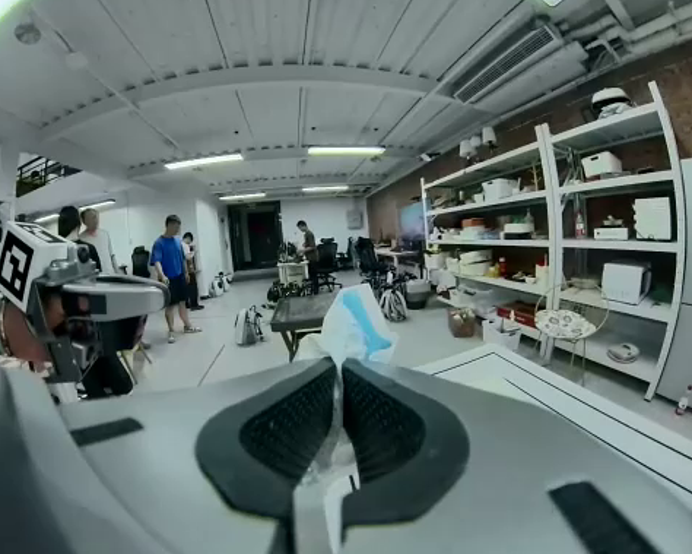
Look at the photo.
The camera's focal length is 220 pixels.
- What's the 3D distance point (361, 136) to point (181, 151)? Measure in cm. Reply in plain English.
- They're about 306 centimetres apart.
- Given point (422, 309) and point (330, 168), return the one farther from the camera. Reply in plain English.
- Point (330, 168), I'd say.
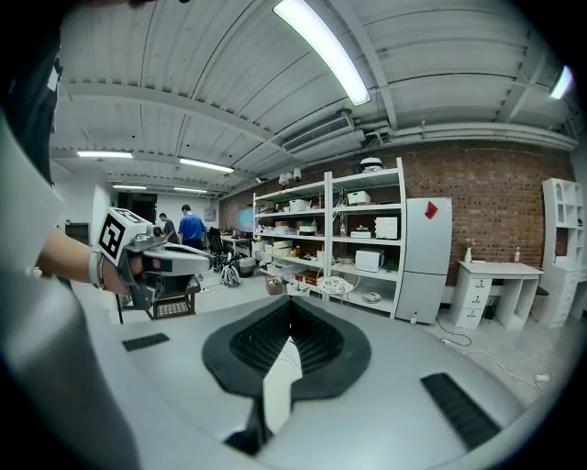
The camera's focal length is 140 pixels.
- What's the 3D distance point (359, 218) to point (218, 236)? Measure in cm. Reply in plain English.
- They're about 445 centimetres apart.
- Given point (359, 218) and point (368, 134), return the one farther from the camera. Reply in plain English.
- Point (359, 218), I'd say.
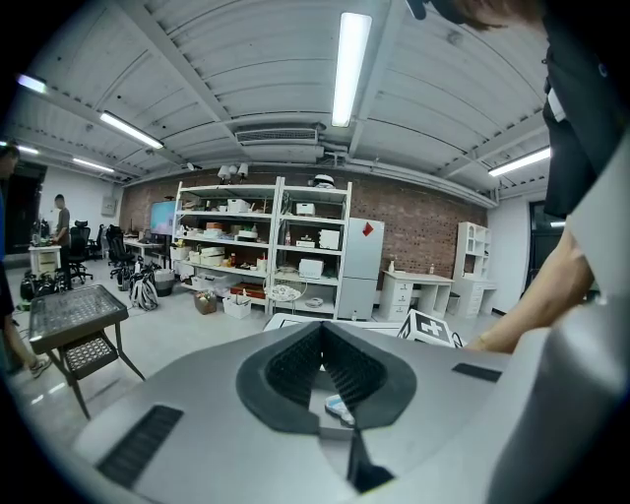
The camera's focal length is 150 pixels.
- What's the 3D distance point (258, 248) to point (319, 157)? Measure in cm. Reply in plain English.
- They're about 199 centimetres apart.
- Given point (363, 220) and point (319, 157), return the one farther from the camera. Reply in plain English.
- Point (319, 157), I'd say.
